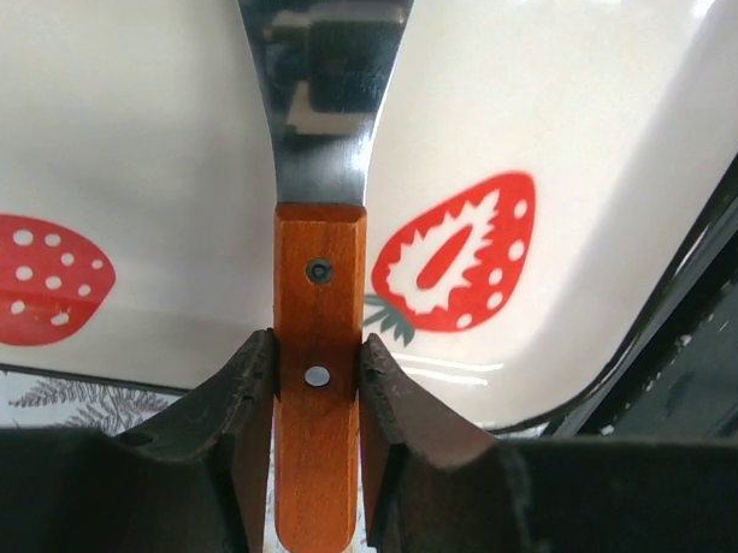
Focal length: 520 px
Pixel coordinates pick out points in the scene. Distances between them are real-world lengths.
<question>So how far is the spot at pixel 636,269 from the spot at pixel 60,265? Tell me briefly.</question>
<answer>They're about 17.8 centimetres apart.</answer>
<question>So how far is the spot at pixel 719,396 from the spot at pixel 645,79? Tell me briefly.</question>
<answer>They're about 13.5 centimetres apart.</answer>
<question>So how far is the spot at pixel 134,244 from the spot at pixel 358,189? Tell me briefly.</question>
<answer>They're about 7.6 centimetres apart.</answer>
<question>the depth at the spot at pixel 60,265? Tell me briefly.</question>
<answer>It's roughly 15.7 centimetres from the lens.</answer>
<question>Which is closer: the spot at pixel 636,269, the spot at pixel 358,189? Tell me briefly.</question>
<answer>Looks like the spot at pixel 358,189.</answer>
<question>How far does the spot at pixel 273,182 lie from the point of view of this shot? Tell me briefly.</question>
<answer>Depth: 14.8 centimetres.</answer>
